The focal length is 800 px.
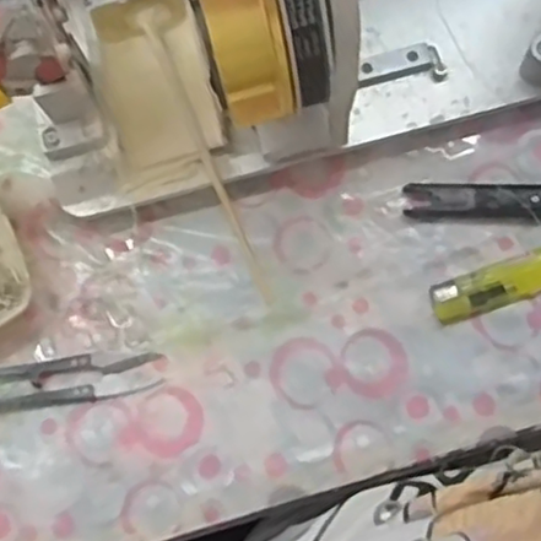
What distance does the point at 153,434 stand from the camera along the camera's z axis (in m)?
0.41

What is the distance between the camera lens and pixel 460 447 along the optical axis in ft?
1.30

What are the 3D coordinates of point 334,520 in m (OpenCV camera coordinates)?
(0.029, 0.114, 0.372)

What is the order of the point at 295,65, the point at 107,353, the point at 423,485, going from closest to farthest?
the point at 295,65
the point at 423,485
the point at 107,353

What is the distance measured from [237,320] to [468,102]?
0.16 metres

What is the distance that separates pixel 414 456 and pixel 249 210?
0.495 feet

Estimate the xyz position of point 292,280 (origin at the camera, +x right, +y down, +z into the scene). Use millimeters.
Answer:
(12, 5, 420)

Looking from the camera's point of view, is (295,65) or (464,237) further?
(464,237)

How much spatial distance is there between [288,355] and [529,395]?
12.1 cm

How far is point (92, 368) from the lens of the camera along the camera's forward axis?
1.359 feet

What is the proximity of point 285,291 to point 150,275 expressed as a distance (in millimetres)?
73

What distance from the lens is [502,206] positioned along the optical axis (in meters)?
0.41

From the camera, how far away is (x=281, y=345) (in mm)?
413

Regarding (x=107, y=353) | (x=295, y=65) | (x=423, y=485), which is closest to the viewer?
(x=295, y=65)

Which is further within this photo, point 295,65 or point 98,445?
point 98,445

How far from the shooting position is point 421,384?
0.40 meters

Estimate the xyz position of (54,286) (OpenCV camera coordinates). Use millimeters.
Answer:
(-115, 8, 429)

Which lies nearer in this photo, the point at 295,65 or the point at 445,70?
the point at 295,65

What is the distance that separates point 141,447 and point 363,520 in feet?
0.39

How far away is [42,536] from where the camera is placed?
0.40 m

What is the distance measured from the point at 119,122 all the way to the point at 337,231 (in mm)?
129

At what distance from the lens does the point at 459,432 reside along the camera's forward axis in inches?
15.70

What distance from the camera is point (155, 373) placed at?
1.359 feet
